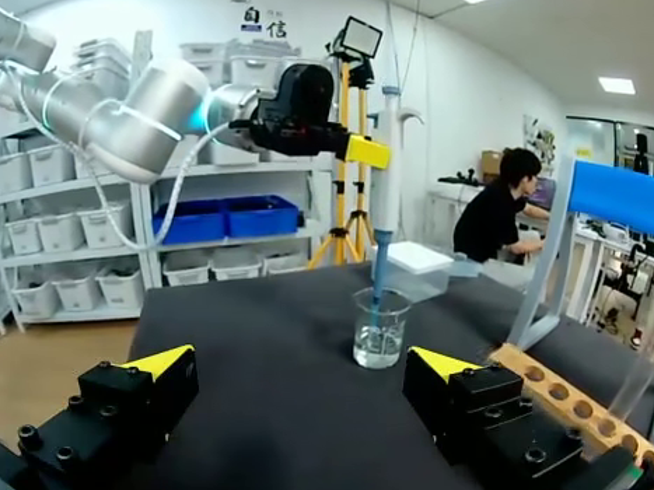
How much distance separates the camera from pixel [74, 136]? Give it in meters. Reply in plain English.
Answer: The distance between the lens and pixel [74, 136] is 0.277 meters.
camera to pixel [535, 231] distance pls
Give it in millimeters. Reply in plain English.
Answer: Pixel [535, 231] lies at roughly 1493 millimeters from the camera.
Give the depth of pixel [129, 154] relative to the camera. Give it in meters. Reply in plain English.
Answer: The estimated depth of pixel [129, 154] from the camera is 0.287 meters.
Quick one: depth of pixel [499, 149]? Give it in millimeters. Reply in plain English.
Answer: Along the camera's viewing axis, pixel [499, 149] is 3146 millimeters out.
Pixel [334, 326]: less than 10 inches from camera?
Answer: Nope
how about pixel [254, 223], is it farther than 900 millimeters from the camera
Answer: Yep
